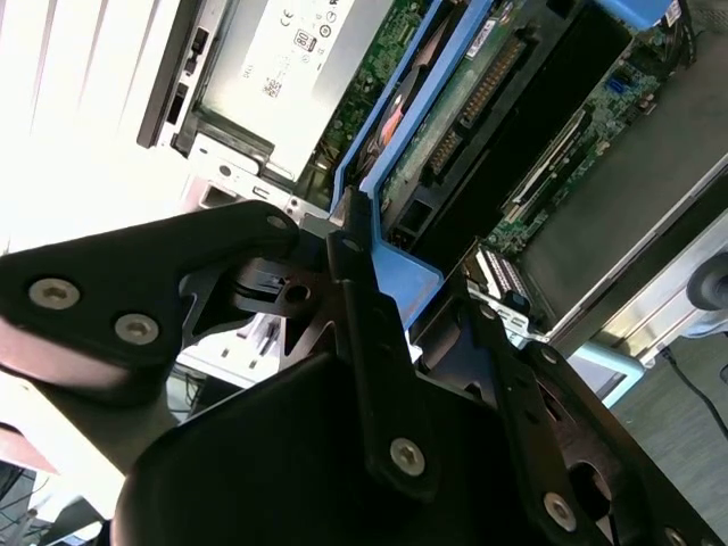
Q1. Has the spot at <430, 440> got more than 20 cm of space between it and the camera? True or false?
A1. False

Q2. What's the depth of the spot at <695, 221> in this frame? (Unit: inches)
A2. It's roughly 12.0 in from the lens.

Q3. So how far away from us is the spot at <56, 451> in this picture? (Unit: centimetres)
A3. 6.6 cm.

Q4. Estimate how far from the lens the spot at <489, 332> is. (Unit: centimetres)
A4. The camera is 11.7 cm from the spot at <489, 332>.

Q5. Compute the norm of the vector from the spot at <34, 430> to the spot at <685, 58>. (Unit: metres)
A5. Looks like 0.477 m.

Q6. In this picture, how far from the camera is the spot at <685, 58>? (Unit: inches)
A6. About 14.4 in from the camera.

